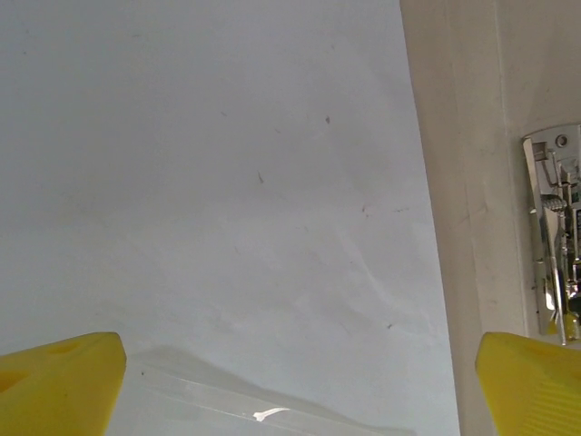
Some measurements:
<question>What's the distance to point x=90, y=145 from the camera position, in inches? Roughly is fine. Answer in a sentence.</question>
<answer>Measured from the camera, point x=90, y=145 is 6 inches away.</answer>
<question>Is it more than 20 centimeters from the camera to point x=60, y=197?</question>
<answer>No.</answer>
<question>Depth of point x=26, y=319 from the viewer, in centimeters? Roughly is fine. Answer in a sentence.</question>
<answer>The camera sees point x=26, y=319 at a depth of 15 centimeters.</answer>
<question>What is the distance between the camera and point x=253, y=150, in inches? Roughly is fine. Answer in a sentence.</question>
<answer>Looking through the camera, point x=253, y=150 is about 6 inches away.</answer>
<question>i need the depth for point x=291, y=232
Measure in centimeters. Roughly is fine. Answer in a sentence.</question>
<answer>Along the camera's viewing axis, point x=291, y=232 is 16 centimeters out.</answer>
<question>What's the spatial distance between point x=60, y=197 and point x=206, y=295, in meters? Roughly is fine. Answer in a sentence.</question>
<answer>A string stretched from point x=60, y=197 to point x=206, y=295 would measure 0.07 meters.</answer>
